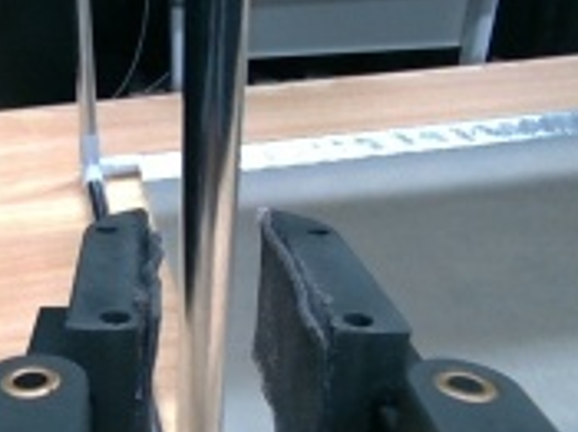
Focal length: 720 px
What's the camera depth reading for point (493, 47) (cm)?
227.1 cm

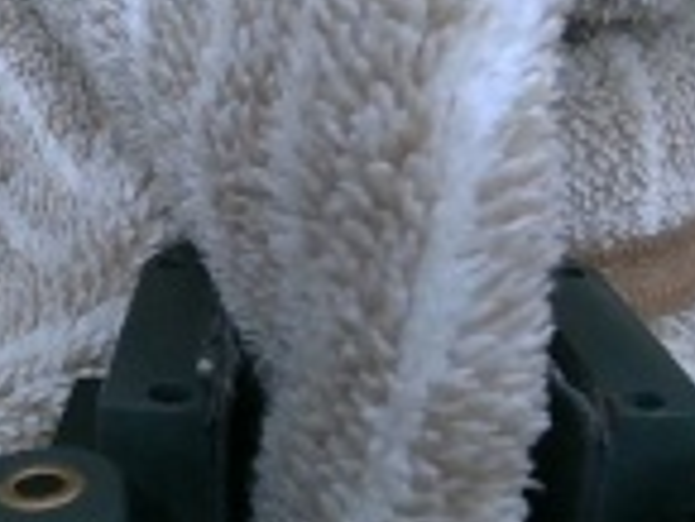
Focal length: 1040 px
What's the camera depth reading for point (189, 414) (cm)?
7.4 cm

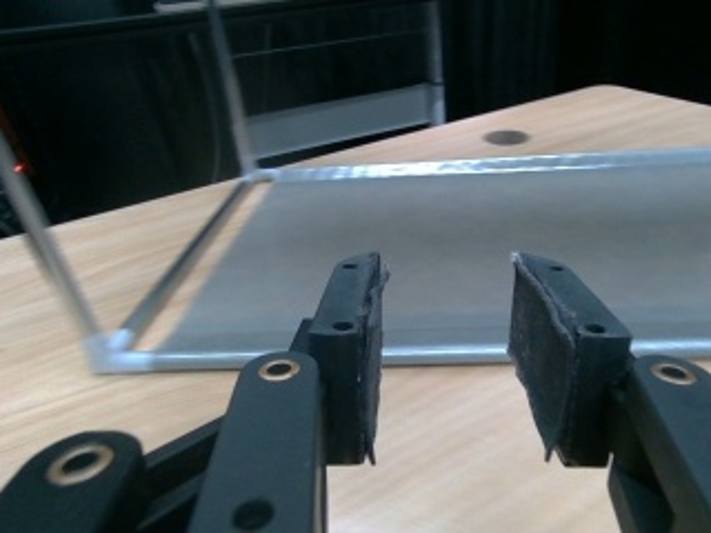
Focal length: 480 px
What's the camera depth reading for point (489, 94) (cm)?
224.9 cm

